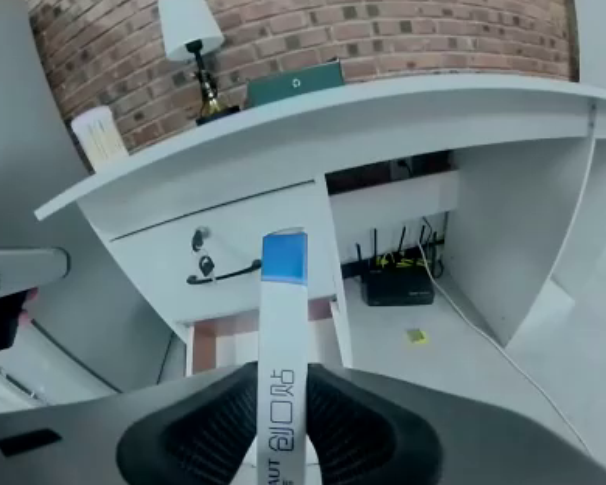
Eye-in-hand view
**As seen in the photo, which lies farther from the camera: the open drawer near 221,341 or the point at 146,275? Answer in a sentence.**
Seen from the camera, of the open drawer near 221,341 and the point at 146,275 the further one is the open drawer near 221,341.

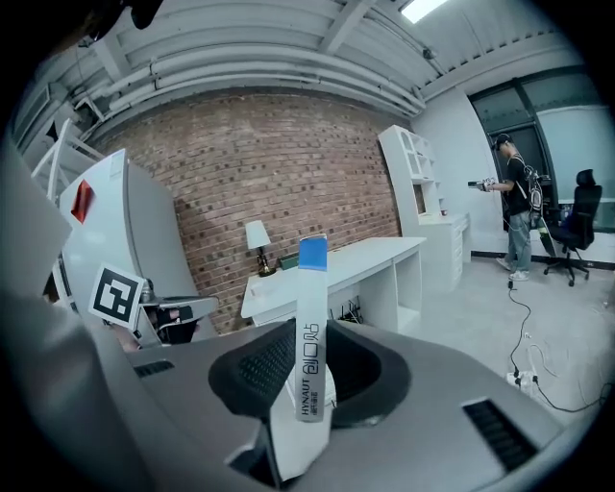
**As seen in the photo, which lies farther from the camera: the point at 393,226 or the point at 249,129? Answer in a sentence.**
Seen from the camera, of the point at 393,226 and the point at 249,129 the further one is the point at 393,226.

